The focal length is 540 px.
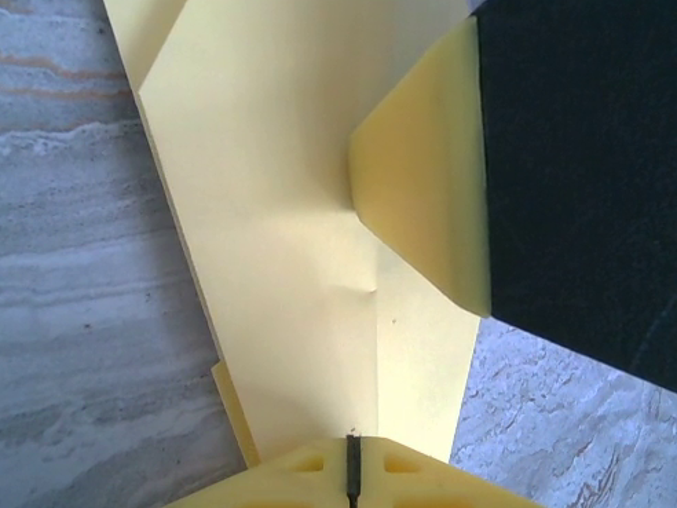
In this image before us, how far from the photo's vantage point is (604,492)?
19.2cm

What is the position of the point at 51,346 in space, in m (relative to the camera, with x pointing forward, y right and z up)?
(0.073, -0.039, -0.012)

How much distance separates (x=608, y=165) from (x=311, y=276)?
0.06 metres

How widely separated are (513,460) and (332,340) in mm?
85

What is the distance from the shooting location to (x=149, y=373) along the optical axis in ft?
0.27

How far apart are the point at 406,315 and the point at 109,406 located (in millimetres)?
59

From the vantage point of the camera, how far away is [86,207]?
0.08 meters

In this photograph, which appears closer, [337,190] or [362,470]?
[362,470]

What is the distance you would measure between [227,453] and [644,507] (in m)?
0.21

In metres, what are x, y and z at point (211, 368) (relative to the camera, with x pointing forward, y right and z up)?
(0.088, -0.021, -0.019)

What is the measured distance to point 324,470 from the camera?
7.7 centimetres

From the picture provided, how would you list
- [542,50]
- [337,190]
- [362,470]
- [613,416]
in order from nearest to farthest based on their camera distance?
[542,50], [362,470], [337,190], [613,416]

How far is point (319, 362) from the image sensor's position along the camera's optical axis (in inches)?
3.82

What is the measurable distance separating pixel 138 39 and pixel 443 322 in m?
0.08

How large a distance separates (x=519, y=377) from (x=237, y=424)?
0.09m

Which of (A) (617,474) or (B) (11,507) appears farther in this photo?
(A) (617,474)

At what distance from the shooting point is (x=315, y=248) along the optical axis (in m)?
0.10

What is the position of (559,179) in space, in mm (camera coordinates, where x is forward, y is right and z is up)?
(56, 23, 8)

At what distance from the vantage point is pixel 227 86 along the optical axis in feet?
0.29

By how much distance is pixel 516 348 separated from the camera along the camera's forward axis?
152mm

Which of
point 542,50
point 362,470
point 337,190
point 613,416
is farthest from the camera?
point 613,416

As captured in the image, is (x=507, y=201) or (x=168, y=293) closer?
(x=507, y=201)

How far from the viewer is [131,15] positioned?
0.08 m
